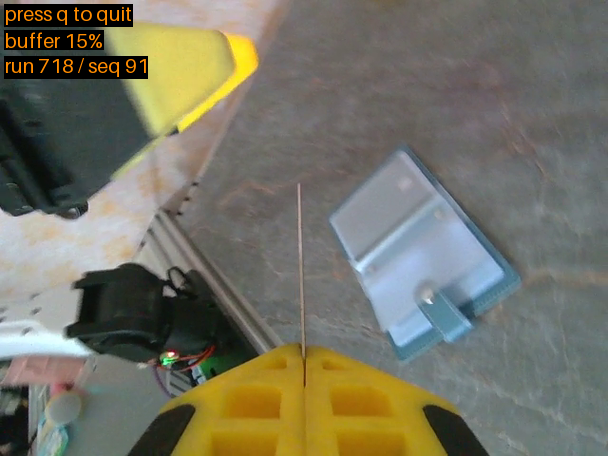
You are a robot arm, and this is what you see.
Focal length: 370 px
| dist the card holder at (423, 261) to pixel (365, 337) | 82 mm |
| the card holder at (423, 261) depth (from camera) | 280 mm |
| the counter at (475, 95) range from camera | 306 mm |
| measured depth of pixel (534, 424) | 213 mm |
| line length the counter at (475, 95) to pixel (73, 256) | 649 mm |
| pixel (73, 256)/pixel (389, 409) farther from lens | pixel (73, 256) |
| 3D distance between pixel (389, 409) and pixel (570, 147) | 254 mm |
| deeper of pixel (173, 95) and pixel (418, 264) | pixel (418, 264) |
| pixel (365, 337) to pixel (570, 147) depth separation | 63 mm |
